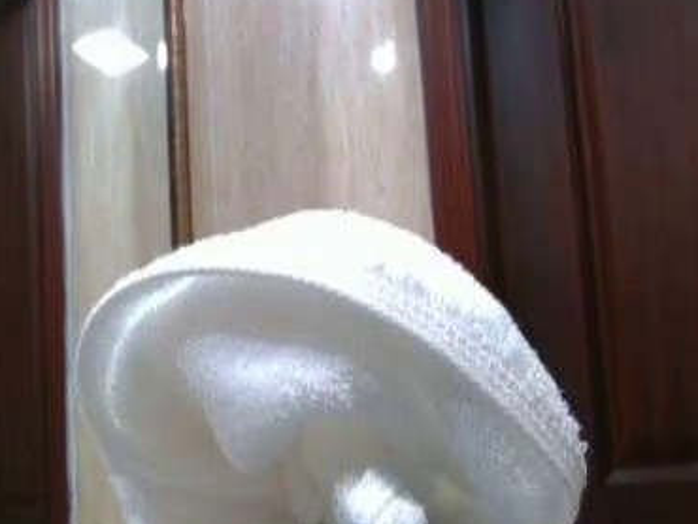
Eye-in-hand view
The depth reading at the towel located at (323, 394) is 17 cm.
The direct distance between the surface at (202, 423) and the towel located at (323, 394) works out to 4 cm.
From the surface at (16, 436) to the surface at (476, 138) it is 113 cm.
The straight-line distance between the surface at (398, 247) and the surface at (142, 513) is 11 cm.
